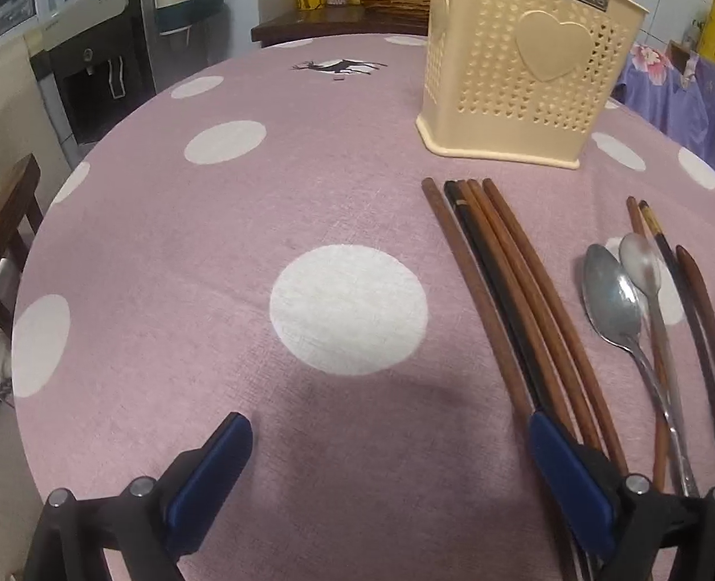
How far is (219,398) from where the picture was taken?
12.8 cm

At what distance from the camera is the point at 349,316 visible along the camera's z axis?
0.496ft

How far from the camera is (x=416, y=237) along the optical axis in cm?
18.0

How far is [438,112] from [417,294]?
137mm

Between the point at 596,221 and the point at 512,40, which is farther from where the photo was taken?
the point at 596,221

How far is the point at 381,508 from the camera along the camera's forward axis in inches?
4.08

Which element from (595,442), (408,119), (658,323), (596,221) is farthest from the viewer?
(408,119)

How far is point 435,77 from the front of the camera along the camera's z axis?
202 millimetres

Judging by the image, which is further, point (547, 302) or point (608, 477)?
point (547, 302)

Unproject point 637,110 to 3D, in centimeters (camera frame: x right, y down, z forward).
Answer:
(63.2, -44.3, 53.4)

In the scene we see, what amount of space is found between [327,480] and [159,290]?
0.126 m

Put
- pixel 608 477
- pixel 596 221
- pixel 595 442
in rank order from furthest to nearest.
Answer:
pixel 596 221 > pixel 595 442 > pixel 608 477

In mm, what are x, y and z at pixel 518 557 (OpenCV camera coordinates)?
(55, 95, 88)

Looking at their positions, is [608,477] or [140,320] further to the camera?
[140,320]

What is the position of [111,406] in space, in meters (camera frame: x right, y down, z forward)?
(-0.113, 0.049, 0.124)

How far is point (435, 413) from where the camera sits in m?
0.124

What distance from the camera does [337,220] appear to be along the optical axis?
0.616 feet

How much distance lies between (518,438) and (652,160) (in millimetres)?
384

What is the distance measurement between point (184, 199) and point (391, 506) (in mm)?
212

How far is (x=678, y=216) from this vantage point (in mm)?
212

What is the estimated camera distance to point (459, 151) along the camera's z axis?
0.749 ft

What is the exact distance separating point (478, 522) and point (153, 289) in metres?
0.184

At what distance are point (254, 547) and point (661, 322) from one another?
0.748 feet
